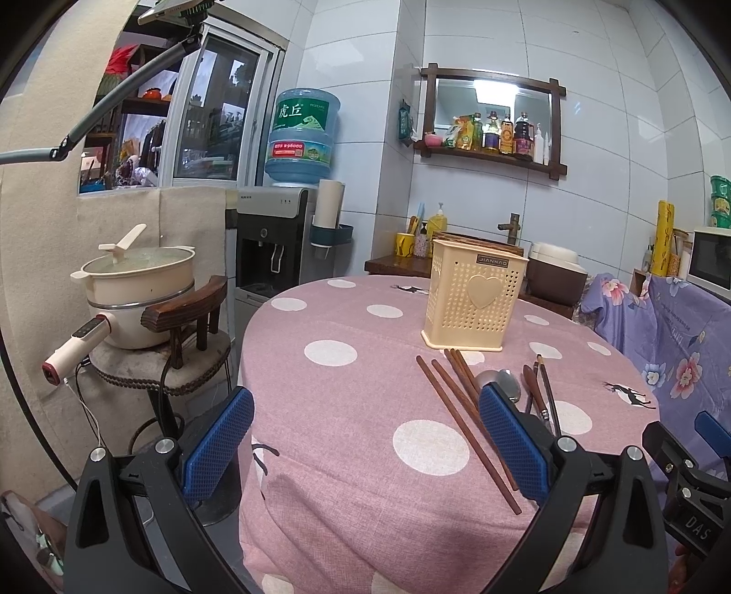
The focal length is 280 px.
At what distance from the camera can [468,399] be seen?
0.930 feet

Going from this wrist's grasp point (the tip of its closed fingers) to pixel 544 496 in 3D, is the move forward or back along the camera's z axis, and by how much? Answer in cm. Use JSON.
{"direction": "back", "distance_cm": 8.0}

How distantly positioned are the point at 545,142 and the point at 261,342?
4.624 ft

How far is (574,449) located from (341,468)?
6.95 inches

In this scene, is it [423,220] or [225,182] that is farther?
[423,220]

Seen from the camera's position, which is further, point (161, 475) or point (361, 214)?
point (361, 214)

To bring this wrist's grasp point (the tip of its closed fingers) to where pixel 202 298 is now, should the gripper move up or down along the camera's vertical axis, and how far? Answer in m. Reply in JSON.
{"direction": "up", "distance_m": 0.049}

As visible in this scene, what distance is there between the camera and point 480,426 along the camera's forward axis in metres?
0.244

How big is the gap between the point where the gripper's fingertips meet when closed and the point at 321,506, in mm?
113

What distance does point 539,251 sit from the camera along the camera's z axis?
784mm

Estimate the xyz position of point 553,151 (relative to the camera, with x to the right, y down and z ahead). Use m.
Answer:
(0.888, -0.734, 0.953)

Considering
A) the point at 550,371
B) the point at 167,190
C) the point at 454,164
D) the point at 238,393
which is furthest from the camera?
the point at 454,164

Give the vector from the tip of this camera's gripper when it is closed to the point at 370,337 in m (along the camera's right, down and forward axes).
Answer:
(0.007, 0.012, 0.290)

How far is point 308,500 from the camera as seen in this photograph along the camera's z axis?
6.39 inches

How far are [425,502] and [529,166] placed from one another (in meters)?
1.369

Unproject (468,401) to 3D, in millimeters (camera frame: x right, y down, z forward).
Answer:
(112, 104, 281)

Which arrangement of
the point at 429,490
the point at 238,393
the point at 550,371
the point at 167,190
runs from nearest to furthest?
the point at 238,393 < the point at 429,490 < the point at 550,371 < the point at 167,190

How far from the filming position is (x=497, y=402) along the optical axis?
9.1cm

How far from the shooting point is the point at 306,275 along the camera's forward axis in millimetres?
1013

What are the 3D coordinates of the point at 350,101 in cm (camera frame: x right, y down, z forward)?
(-6.5, -86.5, 95.3)

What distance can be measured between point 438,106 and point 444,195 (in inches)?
19.95

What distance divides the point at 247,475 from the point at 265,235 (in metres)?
0.897

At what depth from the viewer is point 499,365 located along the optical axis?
370 mm

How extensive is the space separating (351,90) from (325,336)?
110.1 cm

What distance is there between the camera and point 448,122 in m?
1.167

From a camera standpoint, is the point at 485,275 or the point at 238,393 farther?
the point at 485,275

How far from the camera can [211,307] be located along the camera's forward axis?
18.83 inches
